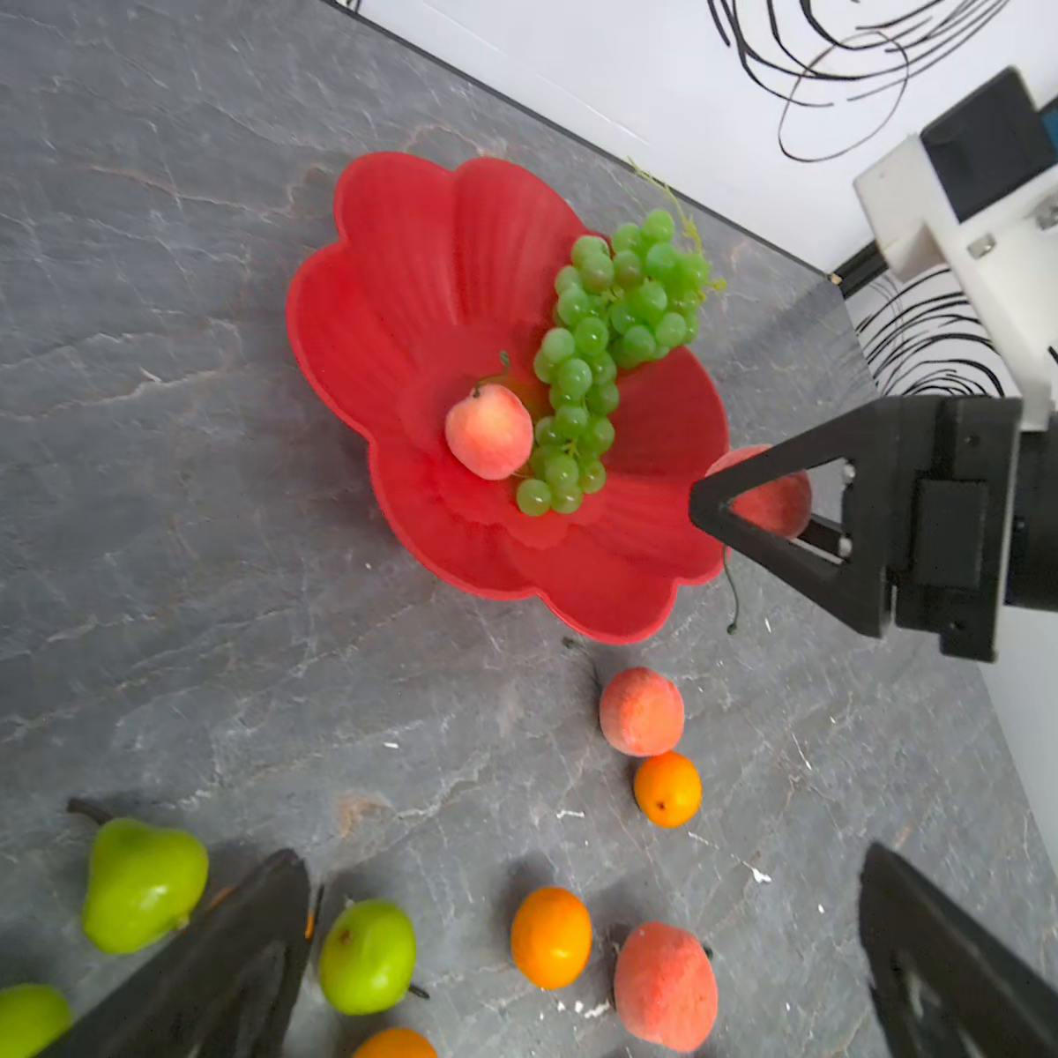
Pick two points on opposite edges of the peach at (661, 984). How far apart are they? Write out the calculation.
Real size: about 4.4 cm
Edges: (615, 970), (718, 1002)
Apparent size = sqrt((718 - 615)^2 + (1002 - 970)^2) = 108 px
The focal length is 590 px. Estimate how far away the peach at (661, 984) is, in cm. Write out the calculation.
Distance = focal length * real size / apparent size = 590 * 4.4 / 108 = 24.0 cm
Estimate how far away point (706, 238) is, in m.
0.560
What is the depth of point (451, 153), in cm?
38.6
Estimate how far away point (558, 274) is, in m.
0.335
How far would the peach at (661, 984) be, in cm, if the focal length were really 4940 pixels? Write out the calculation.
Distance = focal length * real size / apparent size = 4940 * 4.4 / 108 = 201.3 cm
